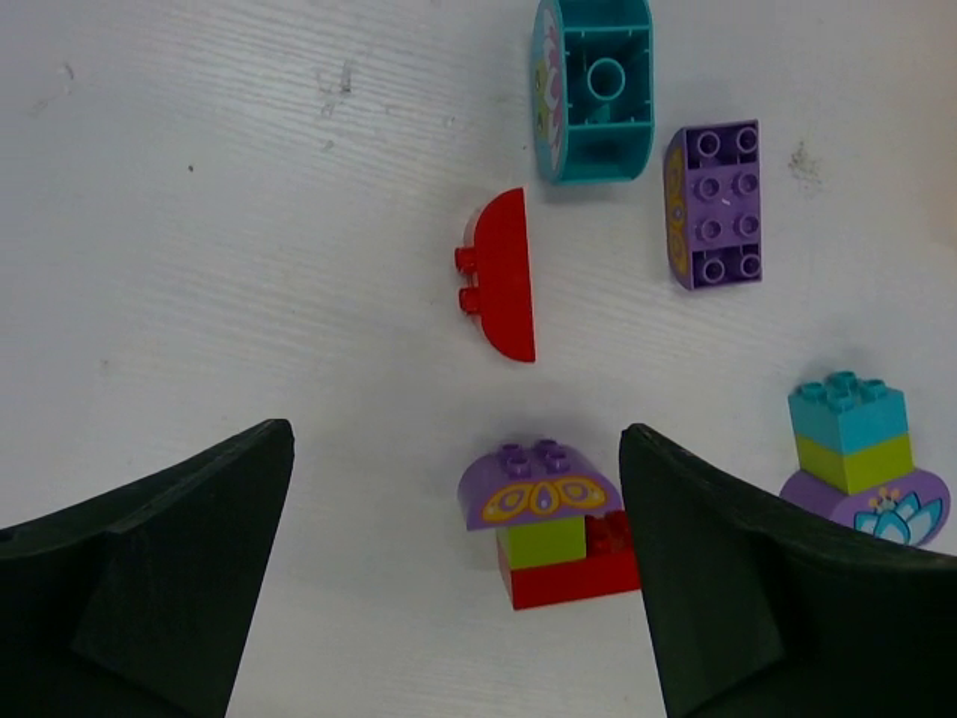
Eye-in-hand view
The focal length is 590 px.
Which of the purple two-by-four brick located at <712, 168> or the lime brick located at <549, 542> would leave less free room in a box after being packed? the purple two-by-four brick
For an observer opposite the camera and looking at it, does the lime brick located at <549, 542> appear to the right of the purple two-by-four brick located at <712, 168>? yes
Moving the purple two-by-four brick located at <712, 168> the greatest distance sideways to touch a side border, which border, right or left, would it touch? left
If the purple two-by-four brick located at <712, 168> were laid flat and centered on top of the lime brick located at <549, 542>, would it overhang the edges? yes
